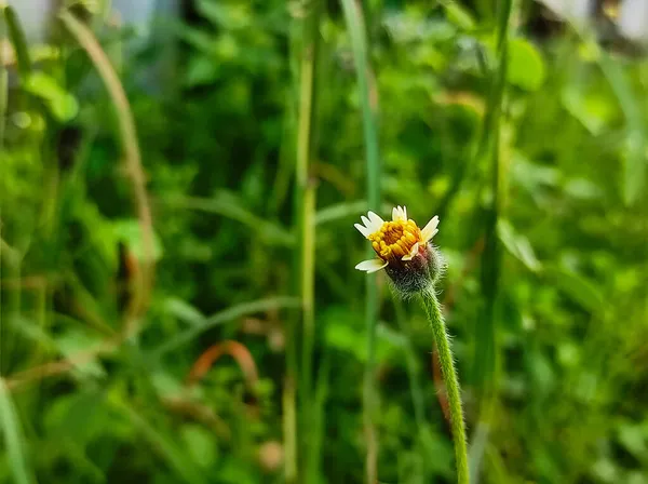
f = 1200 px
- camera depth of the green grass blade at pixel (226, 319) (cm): 25.8
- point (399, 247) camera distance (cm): 16.6
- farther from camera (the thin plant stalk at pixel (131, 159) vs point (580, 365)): point (580, 365)
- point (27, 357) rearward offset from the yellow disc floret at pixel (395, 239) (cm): 14.8
